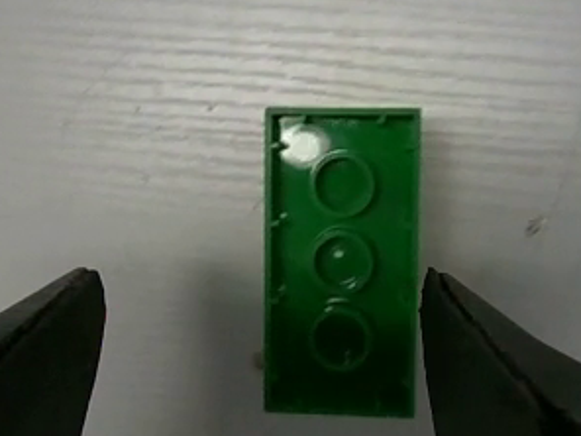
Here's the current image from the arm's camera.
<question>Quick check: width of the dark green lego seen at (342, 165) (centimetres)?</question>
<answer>3.1cm</answer>
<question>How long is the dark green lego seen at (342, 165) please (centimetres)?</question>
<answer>6.3cm</answer>
